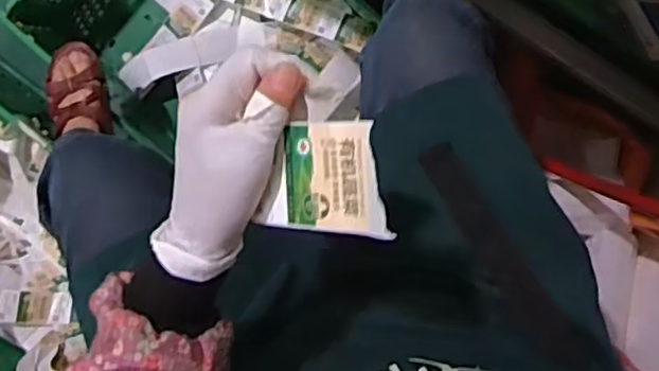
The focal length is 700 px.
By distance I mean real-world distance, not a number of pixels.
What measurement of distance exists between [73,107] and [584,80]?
0.785 metres

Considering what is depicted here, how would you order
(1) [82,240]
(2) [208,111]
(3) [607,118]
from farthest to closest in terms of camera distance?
(3) [607,118], (1) [82,240], (2) [208,111]

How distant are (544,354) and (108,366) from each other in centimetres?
32.5

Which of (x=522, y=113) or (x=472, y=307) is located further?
(x=522, y=113)

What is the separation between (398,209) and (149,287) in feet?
0.781

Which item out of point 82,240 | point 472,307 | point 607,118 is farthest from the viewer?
point 607,118

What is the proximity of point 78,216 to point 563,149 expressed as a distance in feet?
2.671

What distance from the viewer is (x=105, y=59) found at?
4.042 feet

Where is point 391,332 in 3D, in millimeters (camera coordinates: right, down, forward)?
(51, 121, 574)

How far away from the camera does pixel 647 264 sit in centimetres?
110.4

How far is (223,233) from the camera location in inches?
15.26

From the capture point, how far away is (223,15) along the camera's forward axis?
121.3 cm

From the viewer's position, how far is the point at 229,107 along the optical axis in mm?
370

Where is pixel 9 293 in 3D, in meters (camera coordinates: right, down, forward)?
(-0.575, 0.193, 1.248)

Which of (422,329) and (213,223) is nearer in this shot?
(213,223)

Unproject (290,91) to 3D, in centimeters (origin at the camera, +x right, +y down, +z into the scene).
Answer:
(-2.1, -5.0, 37.1)

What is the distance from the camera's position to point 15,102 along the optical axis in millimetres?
1124

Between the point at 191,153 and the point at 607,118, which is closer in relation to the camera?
the point at 191,153

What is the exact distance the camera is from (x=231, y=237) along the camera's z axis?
39.9 cm

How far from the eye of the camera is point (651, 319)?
1013 mm

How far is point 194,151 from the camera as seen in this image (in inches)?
14.82

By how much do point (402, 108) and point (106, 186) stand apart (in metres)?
0.272

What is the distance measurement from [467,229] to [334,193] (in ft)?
0.721
